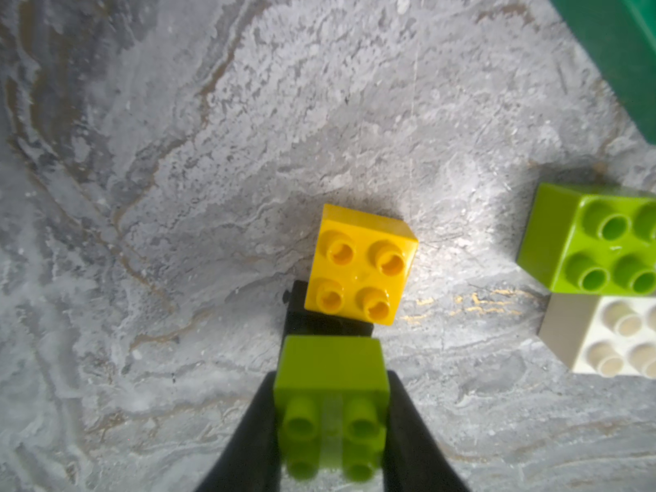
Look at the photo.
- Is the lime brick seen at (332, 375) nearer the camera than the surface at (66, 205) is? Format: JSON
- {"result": true}
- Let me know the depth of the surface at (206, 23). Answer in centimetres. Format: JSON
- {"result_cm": 8.4}
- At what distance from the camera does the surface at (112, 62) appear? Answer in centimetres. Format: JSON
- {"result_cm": 8.9}
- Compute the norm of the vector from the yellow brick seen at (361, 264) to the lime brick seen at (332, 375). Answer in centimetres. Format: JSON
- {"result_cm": 3.1}
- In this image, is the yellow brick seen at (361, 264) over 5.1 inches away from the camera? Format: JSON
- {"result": false}
